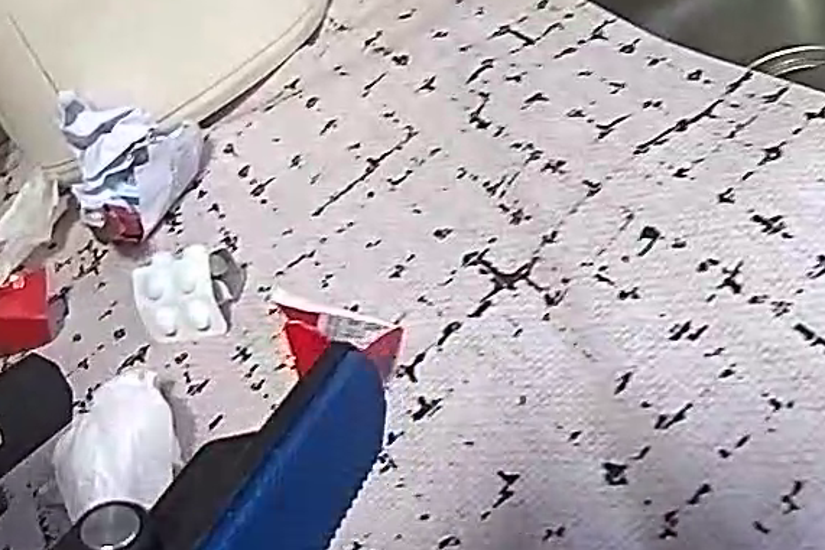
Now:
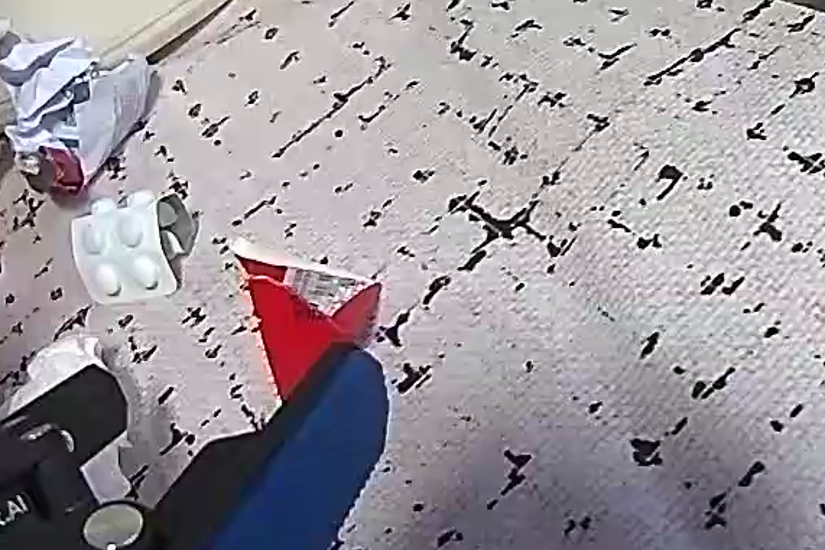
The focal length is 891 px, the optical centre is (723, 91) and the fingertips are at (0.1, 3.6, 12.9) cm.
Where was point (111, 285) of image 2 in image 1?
[169, 326]
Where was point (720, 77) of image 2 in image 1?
[700, 146]
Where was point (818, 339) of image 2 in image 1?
[766, 380]
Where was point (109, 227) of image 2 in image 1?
[166, 276]
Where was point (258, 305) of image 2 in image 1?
[295, 346]
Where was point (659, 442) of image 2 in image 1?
[626, 466]
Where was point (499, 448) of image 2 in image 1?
[494, 468]
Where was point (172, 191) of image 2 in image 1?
[223, 244]
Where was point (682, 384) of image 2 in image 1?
[648, 417]
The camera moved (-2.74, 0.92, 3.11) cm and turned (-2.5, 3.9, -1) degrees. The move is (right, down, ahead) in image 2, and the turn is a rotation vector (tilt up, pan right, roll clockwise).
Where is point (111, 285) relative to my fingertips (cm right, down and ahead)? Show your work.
Match in image 1: (169, 326)
Lens distortion: too large to triangulate
Depth by eye ≈ 23.8 cm
Right of the camera ≈ -20.2 cm
Down from the camera ≈ 6.4 cm
Offset = (right, down, depth) − fingertips = (-20.2, 6.4, 23.8) − (0.1, 3.6, 12.9) = (-20.3, 2.8, 10.9) cm
Is that point where the fingertips would close? no
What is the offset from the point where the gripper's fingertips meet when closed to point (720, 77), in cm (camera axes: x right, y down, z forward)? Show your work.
Match in image 1: (700, 146)
Lens distortion: small
Corrected for the turn = (700, 146) rotated by (2.5, -3.9, 1) degrees = (639, 106)
Disparity in x = 639 − 720 = -81 px
Pixels from centre = 639 − 723 = -84 px
Depth = (focal length × move right − pixels from centre × move ahead) / disparity = (891 × (-2.74) − (-84) × 3.11) / (-81) = (-2441.34 − (-261.24)) / (-81) = -2180.1 / (-81) = 26.9 cm
Right of the camera = (x − centre x) × depth / focal length = (720 − 723) × 26.9 / 891 = -0.1 cm
Down from the camera = (y − centre y) × depth / focal length = (77 − 91) × 26.9 / 891 = -0.4 cm
Offset = (right, down, depth) − fingertips = (-0.1, -0.4, 26.9) − (0.1, 3.6, 12.9) = (-0.2, -4.0, 14.0) cm
Is that point where the fingertips would close? no
